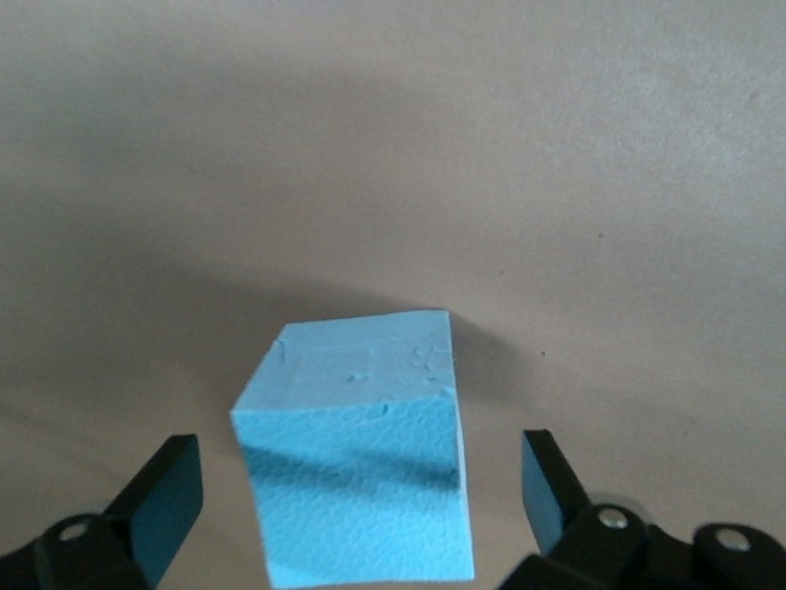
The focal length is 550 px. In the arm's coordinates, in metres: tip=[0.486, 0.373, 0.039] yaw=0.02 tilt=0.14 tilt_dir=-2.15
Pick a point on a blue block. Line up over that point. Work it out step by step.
Blue block: at (362, 468)
Spot straight below the gripper: (363, 451)
Offset right in the picture ≈ 0.002 m
Offset up in the picture ≈ 0.008 m, ignoring height (the point only appears below the landing spot because of the viewpoint)
Picture right, in the arm's axes = (cos(yaw), sin(yaw)) = (cos(0.02), sin(0.02)) = (1.000, 0.020)
Picture up, in the arm's axes = (-sin(yaw), cos(yaw)) = (-0.020, 1.000)
Move = offset right * picture right + offset up * picture up = 0.002 * (1.000, 0.020) + 0.008 * (-0.020, 1.000) = (0.002, 0.008) m
Goal = tip + move = (0.486, 0.373) + (0.002, 0.008) = (0.488, 0.381) m
Distance to move = sqrt(0.002^2 + 0.008^2) = 0.008 m
Lined up already (within 0.02 m)? 0.008 < 0.02, so yes
